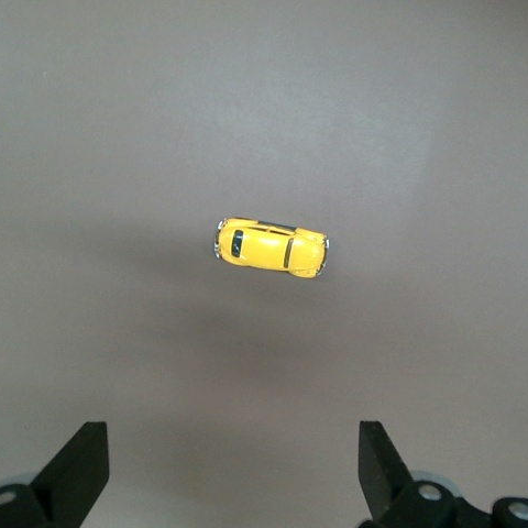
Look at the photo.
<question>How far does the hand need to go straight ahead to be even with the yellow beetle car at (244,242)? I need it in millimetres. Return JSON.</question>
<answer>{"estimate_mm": 240}</answer>
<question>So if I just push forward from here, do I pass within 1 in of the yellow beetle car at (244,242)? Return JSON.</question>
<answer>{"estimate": false}</answer>
